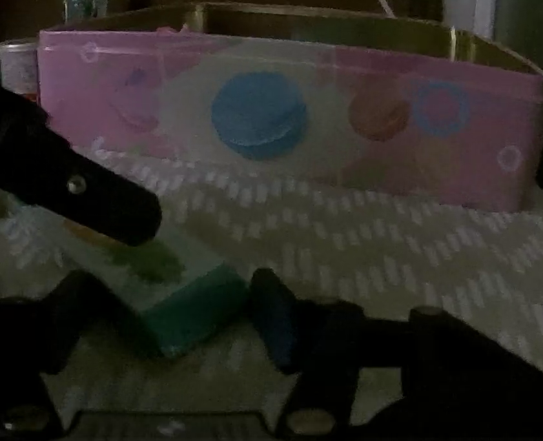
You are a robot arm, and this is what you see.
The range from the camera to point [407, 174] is 229 mm.
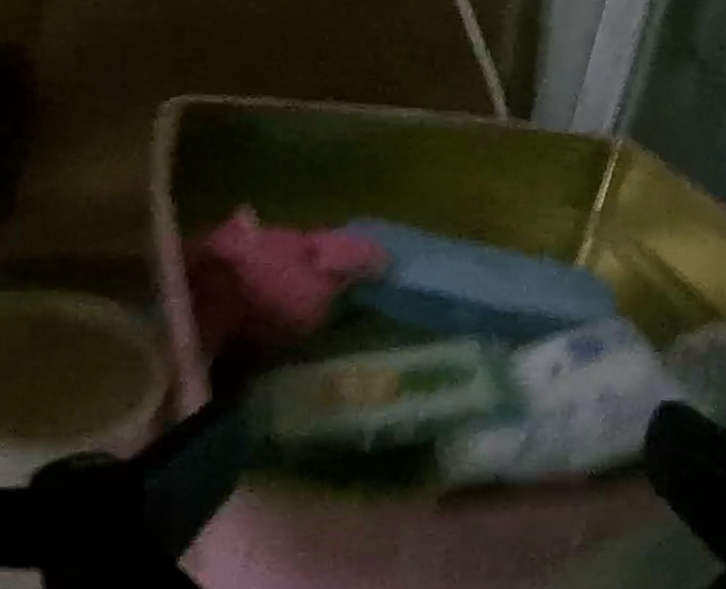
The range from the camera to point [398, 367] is 308 mm.
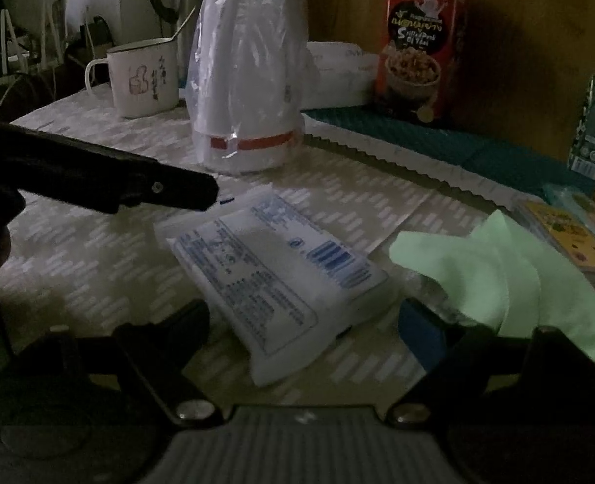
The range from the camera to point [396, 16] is 322 mm.
